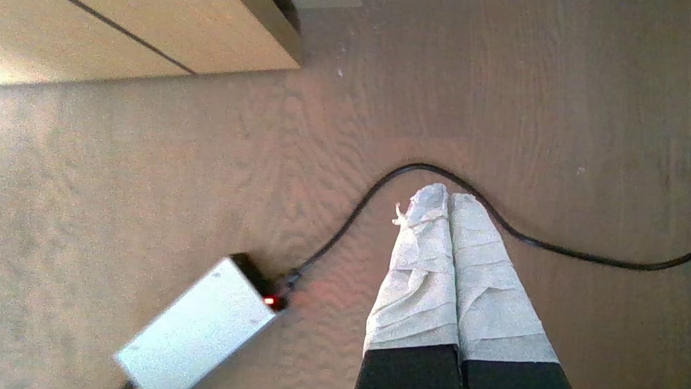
1. Please tell me the depth of the small white box as seen from the camera. Measure in millimetres. Reply in plain English.
The image puts the small white box at a depth of 562 mm.
2. Can I get the width of the small white box? Measure in millimetres. Reply in plain English.
Width-wise, the small white box comes in at 99 mm.
